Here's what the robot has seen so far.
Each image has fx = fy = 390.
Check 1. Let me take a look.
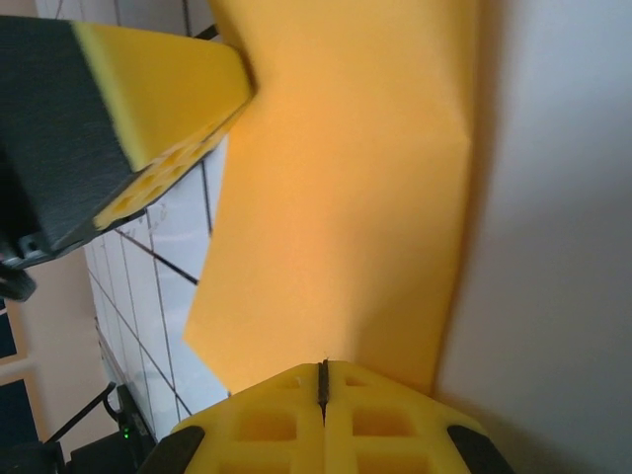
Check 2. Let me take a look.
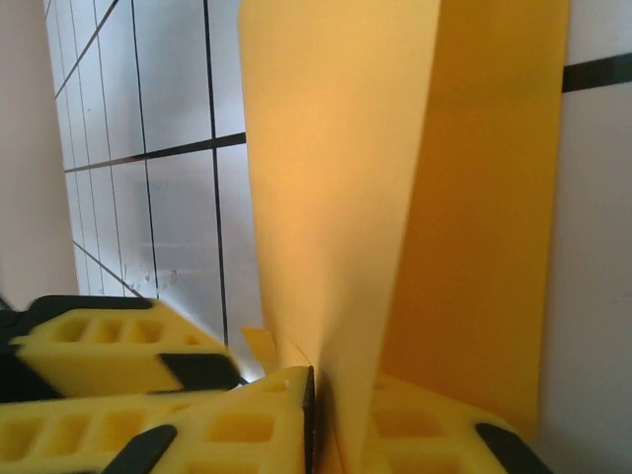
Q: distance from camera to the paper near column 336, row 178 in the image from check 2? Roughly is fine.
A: 8 centimeters
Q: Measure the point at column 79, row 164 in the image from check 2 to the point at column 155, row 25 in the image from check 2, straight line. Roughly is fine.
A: 30 centimeters
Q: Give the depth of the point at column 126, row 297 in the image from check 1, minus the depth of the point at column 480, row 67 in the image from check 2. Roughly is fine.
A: 29 centimeters
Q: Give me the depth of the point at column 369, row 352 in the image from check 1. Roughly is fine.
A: 9 centimeters
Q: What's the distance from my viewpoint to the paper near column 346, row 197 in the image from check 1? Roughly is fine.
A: 9 centimeters
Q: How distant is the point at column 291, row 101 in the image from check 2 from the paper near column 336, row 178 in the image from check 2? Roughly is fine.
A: 3 centimeters
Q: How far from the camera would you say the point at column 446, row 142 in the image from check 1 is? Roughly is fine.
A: 7 centimeters
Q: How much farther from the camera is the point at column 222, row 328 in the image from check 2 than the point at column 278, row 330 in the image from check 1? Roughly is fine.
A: 5 centimeters
